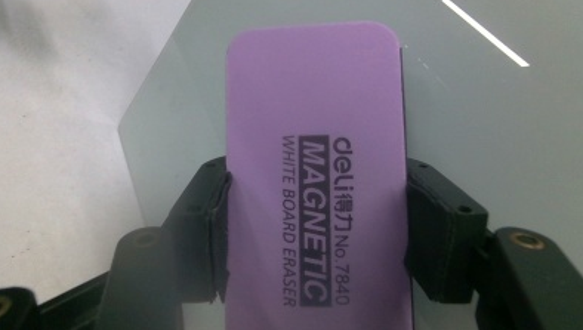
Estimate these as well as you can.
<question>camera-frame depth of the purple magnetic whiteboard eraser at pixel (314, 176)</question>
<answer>8.7 cm.</answer>
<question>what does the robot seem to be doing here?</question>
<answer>gripping a whiteboard eraser</answer>
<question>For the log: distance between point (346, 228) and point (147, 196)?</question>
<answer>16.6 cm.</answer>
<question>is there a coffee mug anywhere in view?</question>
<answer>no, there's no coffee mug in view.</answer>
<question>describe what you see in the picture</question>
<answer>a purple deli magnetic whiteboard eraser sits between two black gripper fingers, with a smooth grey surface and a paler speckled area behind it.</answer>
